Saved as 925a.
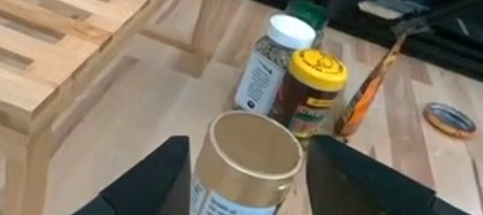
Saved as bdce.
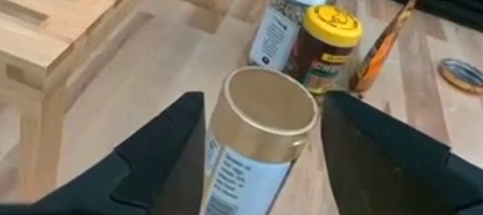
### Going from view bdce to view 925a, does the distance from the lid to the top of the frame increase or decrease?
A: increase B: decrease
A

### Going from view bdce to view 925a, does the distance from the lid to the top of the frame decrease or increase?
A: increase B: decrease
A

